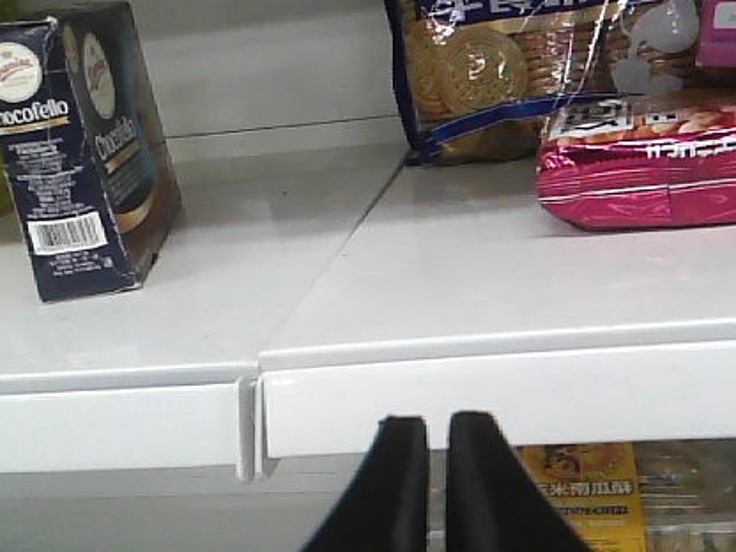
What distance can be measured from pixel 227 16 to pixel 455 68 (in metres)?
0.204

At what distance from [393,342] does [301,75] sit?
0.381m

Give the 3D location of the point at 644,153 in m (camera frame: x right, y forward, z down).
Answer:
(0.108, 0.332, -0.048)

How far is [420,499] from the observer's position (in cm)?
9.5

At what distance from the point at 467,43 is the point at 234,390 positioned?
275 millimetres

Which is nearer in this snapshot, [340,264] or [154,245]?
[340,264]

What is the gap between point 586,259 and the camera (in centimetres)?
33.2

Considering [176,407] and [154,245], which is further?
[154,245]

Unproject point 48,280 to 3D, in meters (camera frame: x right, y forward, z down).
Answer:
(-0.141, 0.402, 0.002)

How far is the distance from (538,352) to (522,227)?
126mm

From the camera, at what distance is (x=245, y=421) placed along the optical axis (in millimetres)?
305

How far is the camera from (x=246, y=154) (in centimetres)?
65.8

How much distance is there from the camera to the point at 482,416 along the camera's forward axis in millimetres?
115

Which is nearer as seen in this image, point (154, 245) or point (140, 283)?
point (140, 283)

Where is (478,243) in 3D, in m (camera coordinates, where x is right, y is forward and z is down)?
(0.048, 0.375, -0.014)

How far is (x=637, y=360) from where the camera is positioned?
26.0 cm

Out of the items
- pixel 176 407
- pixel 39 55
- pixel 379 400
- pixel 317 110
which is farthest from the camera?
pixel 317 110

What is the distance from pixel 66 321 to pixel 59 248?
0.034 m

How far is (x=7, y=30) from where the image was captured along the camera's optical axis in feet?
1.197

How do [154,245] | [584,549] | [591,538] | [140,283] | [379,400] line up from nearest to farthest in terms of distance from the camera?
[584,549] < [379,400] < [140,283] < [154,245] < [591,538]

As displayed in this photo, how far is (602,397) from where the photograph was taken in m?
0.263

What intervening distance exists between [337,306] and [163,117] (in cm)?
38.3

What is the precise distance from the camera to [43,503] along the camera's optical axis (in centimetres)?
83.4
